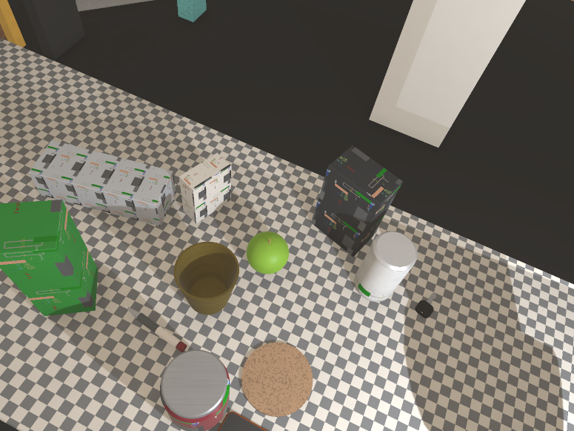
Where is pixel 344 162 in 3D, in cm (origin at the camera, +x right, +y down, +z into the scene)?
(8.7, -8.0, 67.8)

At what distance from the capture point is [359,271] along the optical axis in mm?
717

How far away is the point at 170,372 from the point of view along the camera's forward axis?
1.771 ft

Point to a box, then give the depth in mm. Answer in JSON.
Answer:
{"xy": [45, 256], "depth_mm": 524}

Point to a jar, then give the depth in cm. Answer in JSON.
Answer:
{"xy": [195, 390], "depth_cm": 53.2}

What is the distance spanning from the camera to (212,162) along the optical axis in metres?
0.728

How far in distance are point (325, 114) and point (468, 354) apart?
4.575 ft

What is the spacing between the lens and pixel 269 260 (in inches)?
27.29

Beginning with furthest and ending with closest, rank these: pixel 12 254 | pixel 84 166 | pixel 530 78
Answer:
pixel 530 78 → pixel 84 166 → pixel 12 254

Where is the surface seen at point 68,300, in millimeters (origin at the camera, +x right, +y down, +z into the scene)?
(-305, 118, 629)

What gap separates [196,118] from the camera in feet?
6.010

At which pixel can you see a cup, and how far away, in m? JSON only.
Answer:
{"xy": [207, 276], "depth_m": 0.716}

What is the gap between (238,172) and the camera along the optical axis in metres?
0.848

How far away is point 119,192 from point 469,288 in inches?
23.81

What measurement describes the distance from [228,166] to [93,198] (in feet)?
0.750

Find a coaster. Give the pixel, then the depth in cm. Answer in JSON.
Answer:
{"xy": [277, 379], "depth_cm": 64.6}

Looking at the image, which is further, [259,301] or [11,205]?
[259,301]

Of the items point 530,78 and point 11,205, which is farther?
point 530,78

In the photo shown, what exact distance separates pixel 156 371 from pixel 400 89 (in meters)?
1.476

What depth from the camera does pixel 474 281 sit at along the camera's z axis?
0.779m

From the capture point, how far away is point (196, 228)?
2.531ft
